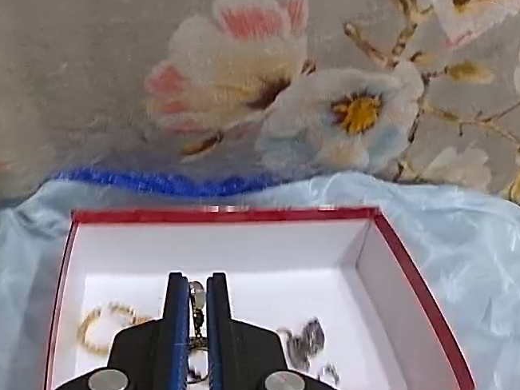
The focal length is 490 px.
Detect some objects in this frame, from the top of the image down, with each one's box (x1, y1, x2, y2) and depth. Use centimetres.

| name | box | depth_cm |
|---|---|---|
| silver earring | [300, 317, 326, 356] | 45.3 |
| silver earring | [277, 328, 310, 372] | 43.6 |

